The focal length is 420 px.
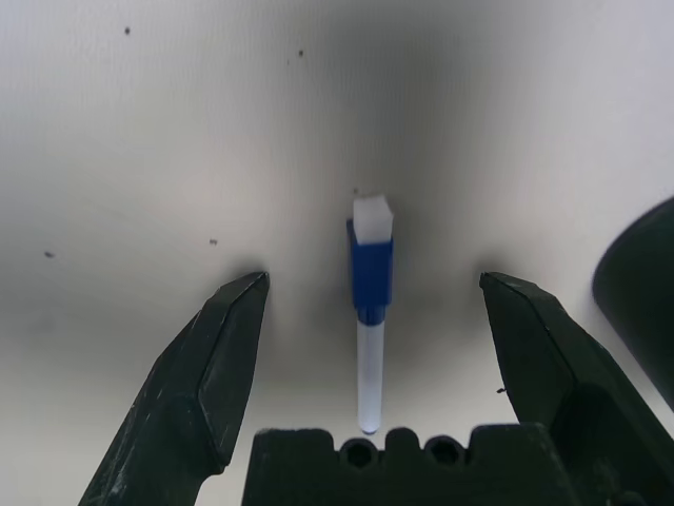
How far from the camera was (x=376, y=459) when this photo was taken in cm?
6.0

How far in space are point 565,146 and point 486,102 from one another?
0.03m

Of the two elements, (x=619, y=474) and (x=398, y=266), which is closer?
(x=619, y=474)

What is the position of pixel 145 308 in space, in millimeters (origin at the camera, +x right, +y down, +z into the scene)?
(-59, 17, 129)

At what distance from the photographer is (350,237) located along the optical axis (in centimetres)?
11.4

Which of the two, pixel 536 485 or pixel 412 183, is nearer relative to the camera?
pixel 536 485

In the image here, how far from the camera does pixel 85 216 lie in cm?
10.8

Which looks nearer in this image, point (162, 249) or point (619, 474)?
point (619, 474)

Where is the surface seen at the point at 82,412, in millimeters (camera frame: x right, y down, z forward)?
(-99, 63, 161)

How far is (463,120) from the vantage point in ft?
0.32

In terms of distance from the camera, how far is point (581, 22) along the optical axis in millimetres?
87

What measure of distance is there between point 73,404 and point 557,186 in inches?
7.26

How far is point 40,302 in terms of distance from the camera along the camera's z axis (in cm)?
12.5

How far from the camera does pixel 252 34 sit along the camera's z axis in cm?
8.4

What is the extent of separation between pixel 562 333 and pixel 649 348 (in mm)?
49

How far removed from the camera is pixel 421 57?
0.09 metres

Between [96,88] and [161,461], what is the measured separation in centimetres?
7.7

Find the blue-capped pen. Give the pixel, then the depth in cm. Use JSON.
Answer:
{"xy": [371, 316], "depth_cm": 12.6}
